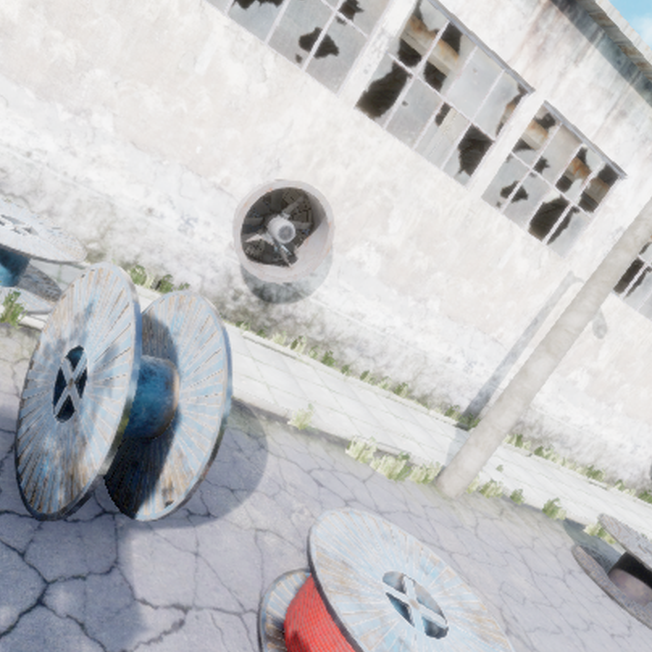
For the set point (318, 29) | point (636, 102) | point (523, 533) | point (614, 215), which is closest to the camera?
point (523, 533)

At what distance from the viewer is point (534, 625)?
753 centimetres

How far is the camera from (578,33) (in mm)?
12095

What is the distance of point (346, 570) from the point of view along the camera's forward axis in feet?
14.5

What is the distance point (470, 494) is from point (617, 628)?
286 cm

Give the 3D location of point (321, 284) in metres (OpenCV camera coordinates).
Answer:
(-0.16, -1.00, 12.33)

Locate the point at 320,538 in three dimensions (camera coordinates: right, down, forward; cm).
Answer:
(-8, 182, 458)

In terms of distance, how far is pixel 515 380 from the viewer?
31.9ft

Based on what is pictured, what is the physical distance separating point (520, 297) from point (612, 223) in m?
3.19

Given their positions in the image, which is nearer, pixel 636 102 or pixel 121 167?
pixel 121 167

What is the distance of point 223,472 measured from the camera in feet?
20.6

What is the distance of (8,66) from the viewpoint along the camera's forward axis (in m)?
8.12

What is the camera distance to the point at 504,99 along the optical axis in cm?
1539

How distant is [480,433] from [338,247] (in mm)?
5032

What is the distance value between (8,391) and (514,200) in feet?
107

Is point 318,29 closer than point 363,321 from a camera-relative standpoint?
No

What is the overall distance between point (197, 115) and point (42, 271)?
4196 mm

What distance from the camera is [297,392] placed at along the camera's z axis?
10.2m

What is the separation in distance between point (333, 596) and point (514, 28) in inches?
471

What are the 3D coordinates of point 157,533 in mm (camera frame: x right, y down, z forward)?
(-1585, 1918, 4735)

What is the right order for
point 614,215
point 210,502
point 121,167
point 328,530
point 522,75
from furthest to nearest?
point 614,215 > point 522,75 > point 121,167 > point 210,502 > point 328,530

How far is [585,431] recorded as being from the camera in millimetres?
18593
